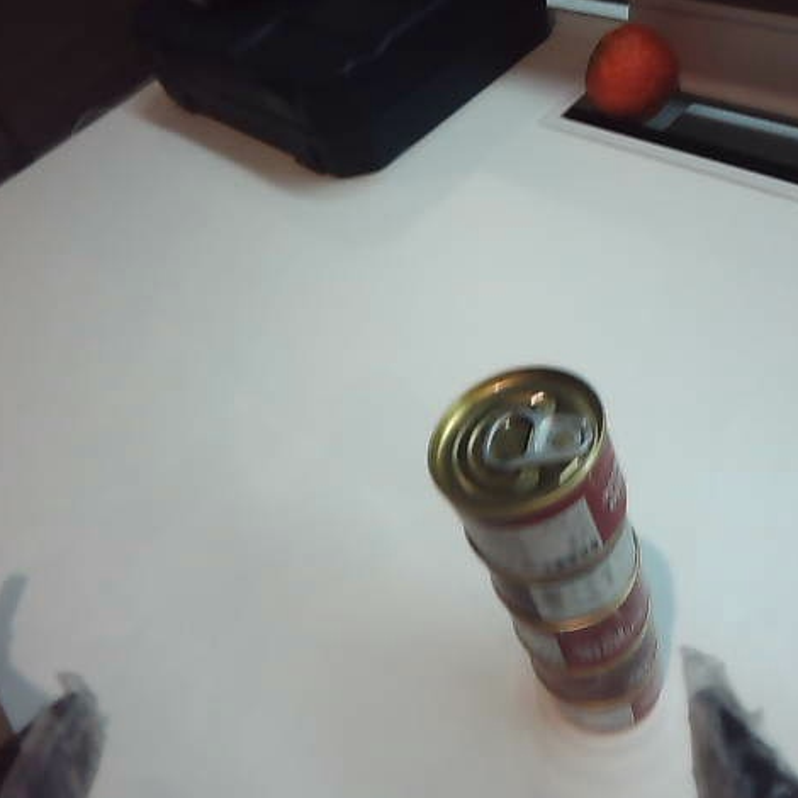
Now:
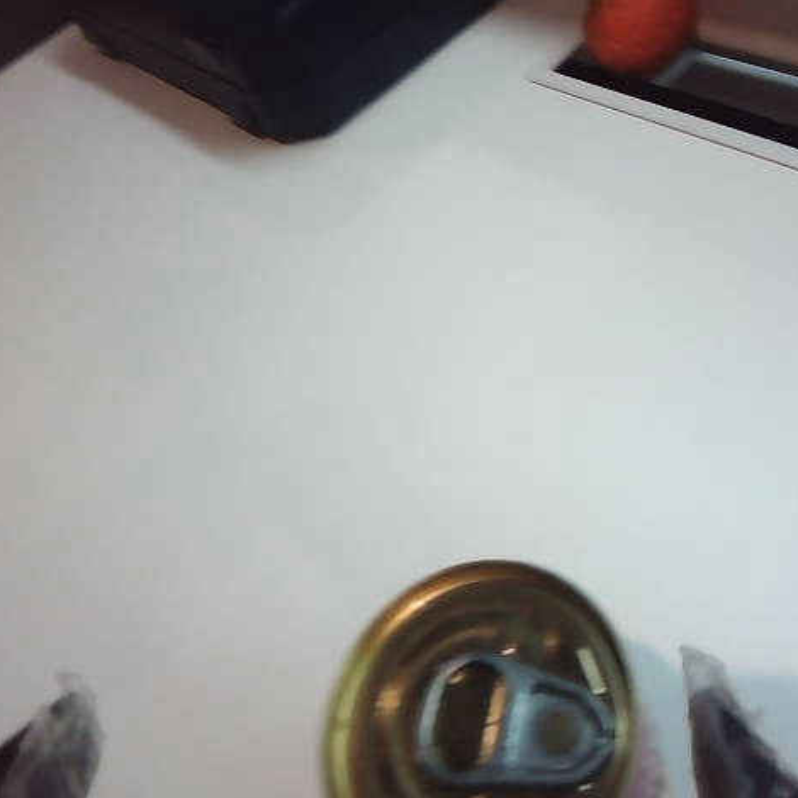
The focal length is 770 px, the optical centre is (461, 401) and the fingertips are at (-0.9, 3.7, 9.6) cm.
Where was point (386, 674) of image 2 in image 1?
[464, 426]
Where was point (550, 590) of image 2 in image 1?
[560, 381]
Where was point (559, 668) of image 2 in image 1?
[564, 411]
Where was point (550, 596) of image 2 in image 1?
[560, 387]
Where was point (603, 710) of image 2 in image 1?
[586, 428]
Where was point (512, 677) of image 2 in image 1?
[538, 419]
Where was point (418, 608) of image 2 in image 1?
[487, 392]
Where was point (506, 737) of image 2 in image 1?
[533, 444]
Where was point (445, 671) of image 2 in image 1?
[498, 420]
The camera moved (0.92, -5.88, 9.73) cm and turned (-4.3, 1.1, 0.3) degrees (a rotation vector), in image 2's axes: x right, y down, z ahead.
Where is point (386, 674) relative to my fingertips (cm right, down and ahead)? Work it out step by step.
Match in image 1: (464, 426)
Lens distortion: small
With the camera's turn undone = (464, 426) rotated by (4.3, -1.1, -0.3) degrees = (449, 368)
Disparity in y = 368 - 674 = -306 px
Pixels from centre = 368 - 401 = -33 px
Depth = (focal length · move down - pixels from centre · move ahead) / disparity = (770 · (-5.88) - (-33) · 9.73) / (-306) = (-4527.6 - (-321.09)) / (-306) = -4206.51 / (-306) = 13.7 cm
Right of the camera = (x - centre x) · depth / focal length = (386 - 461) · 13.7 / 770 = -1.3 cm
Down from the camera = (y - centre y) · depth / focal length = (674 - 401) · 13.7 / 770 = 4.9 cm
From the fingertips = (right, down, depth) - fingertips = (-1.3, 4.9, 13.7) - (-0.9, 3.7, 9.6) = (-0.4, 1.2, 4.1) cm
Is that point where the fingertips would close? no
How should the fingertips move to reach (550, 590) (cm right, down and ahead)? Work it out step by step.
Match in image 1: (560, 381)
Lens distortion: small
With the camera's turn undone = (560, 381) rotated by (4.3, -1.1, -0.3) degrees = (545, 323)
Disparity in y = 323 - 590 = -267 px
Pixels from centre = 323 - 401 = -78 px
Depth = (focal length · move down - pixels from centre · move ahead) / disparity = (770 · (-5.88) - (-78) · 9.73) / (-267) = (-4527.6 - (-758.94)) / (-267) = -3768.66 / (-267) = 14.1 cm
Right of the camera = (x - centre x) · depth / focal length = (550 - 461) · 14.1 / 770 = 1.6 cm
Down from the camera = (y - centre y) · depth / focal length = (590 - 401) · 14.1 / 770 = 3.5 cm
From the fingertips = (right, down, depth) - fingertips = (1.6, 3.5, 14.1) - (-0.9, 3.7, 9.6) = (2.5, -0.2, 4.5) cm
Is that point where the fingertips would close? no
